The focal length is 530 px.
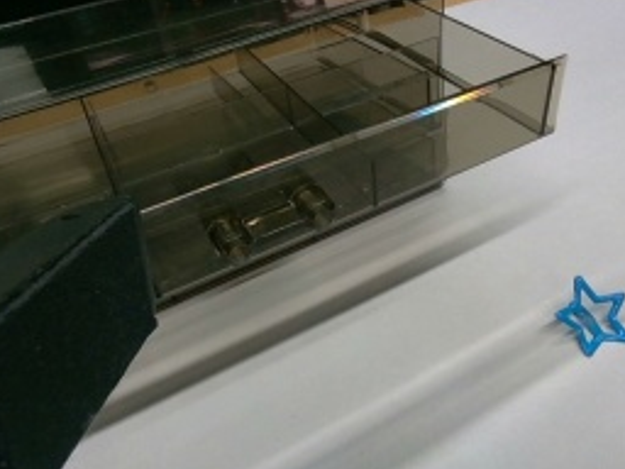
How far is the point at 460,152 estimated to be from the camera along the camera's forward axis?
6.96 inches

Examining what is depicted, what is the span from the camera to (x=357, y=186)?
0.537ft

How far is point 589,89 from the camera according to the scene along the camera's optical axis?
1.177 feet

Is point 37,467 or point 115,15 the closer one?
point 37,467

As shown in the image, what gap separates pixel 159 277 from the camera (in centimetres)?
15.1

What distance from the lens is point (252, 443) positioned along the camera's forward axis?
192 millimetres

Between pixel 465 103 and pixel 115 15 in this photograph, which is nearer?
pixel 465 103

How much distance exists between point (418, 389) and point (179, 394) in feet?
0.31

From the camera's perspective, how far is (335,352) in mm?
217

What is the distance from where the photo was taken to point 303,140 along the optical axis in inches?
8.74

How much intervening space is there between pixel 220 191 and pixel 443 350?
0.377ft

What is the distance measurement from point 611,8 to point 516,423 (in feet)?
1.53

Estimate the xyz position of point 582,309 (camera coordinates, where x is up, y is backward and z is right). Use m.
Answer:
(-0.031, -0.208, 0.112)

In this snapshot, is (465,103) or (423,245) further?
(423,245)

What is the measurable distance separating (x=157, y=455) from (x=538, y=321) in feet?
0.51

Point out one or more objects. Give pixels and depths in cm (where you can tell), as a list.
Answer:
- drawer box [157, 152]
- star [594, 316]: 20.6 cm

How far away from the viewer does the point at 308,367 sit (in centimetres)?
21.4

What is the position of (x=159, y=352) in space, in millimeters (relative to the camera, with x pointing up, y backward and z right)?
(-51, -235, -64)
